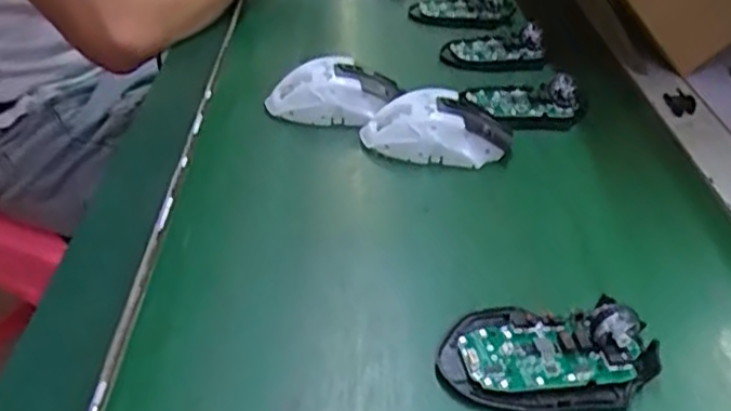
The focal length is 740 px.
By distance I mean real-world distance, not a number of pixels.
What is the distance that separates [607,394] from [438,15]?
20.55 inches

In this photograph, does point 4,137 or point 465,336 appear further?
point 4,137

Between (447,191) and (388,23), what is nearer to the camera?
(447,191)

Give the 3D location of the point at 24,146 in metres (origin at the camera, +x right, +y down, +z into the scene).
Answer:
(-0.390, -0.067, 0.850)

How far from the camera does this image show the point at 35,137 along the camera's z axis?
845 mm

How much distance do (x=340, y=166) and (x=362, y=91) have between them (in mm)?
71

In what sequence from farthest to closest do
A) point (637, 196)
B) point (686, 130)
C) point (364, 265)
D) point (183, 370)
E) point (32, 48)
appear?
point (32, 48)
point (686, 130)
point (637, 196)
point (364, 265)
point (183, 370)

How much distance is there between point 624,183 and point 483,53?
9.19 inches

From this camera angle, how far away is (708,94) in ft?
2.271

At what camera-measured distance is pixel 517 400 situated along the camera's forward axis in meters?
0.375

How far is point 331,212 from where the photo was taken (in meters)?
0.525

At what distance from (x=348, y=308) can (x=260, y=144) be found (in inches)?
7.50

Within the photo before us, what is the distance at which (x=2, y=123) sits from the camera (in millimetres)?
809

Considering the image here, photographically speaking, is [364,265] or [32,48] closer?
[364,265]

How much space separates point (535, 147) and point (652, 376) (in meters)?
0.230

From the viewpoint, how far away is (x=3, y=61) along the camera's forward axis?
844mm

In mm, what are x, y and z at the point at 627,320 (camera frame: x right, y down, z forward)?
(139, 61, 395)

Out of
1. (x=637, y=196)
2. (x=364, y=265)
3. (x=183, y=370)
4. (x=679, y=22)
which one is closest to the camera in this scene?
(x=183, y=370)

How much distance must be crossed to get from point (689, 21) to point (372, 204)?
0.400 meters

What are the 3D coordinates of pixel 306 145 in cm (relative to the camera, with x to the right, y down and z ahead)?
(-4.7, -4.8, 59.2)

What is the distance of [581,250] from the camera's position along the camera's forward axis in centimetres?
48.4

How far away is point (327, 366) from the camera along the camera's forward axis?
1.281ft

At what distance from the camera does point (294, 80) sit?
603 millimetres
